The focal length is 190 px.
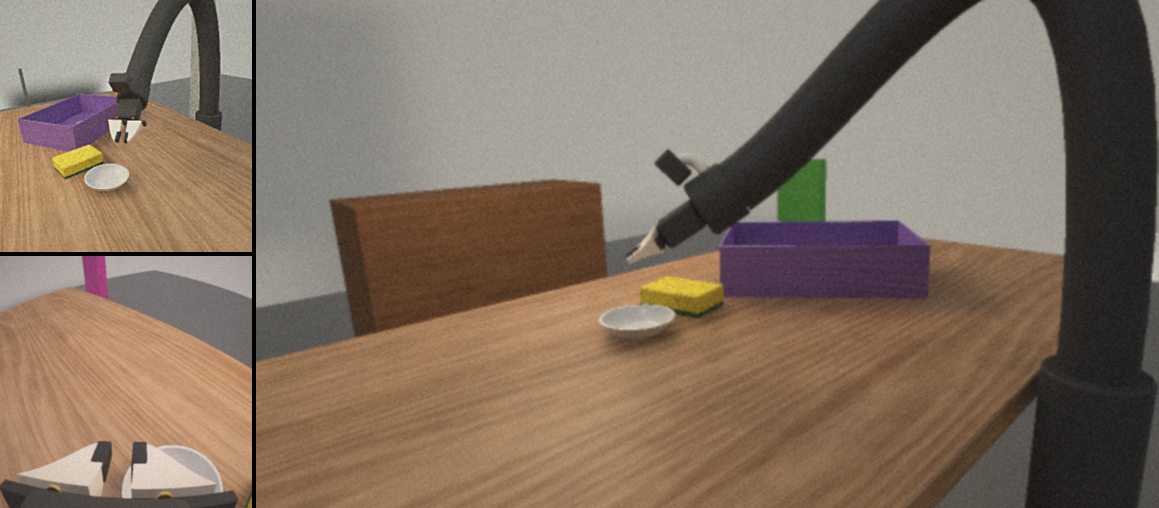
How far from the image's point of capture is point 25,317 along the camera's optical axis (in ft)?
1.802

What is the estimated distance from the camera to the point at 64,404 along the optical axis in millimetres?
269

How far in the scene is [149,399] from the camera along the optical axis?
266 mm

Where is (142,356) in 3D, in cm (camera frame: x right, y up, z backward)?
(2.9, 4.6, -34.1)

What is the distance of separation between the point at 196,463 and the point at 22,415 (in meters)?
0.245

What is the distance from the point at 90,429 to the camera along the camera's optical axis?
0.235m

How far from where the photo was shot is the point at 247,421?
0.222m

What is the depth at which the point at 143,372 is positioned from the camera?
309 millimetres

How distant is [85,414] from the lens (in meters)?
0.253

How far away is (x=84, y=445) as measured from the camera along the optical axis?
0.718ft

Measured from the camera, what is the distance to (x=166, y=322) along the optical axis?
2401 mm

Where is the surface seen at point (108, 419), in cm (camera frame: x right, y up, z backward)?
(-2.2, -4.9, -24.5)

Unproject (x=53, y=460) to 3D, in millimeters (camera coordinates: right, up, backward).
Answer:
(-88, -93, -204)

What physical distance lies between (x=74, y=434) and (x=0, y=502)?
13.3 centimetres
